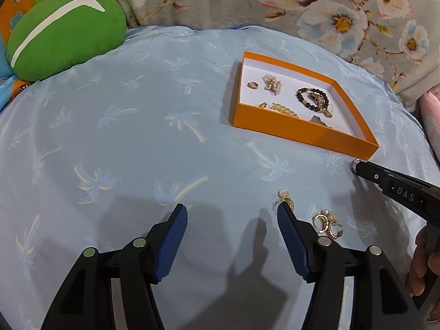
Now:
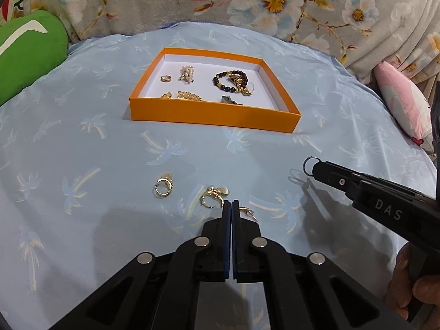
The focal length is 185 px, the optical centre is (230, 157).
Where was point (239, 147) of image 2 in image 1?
[334, 171]
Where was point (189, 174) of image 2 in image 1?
[302, 193]
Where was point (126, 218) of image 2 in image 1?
[249, 236]
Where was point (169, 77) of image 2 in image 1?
[255, 84]
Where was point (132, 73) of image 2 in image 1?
[214, 72]
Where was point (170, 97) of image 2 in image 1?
[265, 107]
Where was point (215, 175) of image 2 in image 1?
[322, 196]
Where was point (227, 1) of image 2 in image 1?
[299, 13]
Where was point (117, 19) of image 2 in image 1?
[185, 10]
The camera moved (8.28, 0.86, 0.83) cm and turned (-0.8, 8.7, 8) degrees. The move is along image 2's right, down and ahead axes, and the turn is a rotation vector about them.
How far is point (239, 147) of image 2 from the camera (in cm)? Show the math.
Same point in image 1: (334, 171)
Lens distortion: too large to triangulate
Depth ≈ 20.0 cm
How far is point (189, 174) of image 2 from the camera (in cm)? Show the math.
Same point in image 1: (302, 193)
Lens distortion: too large to triangulate
Depth ≈ 16.2 cm
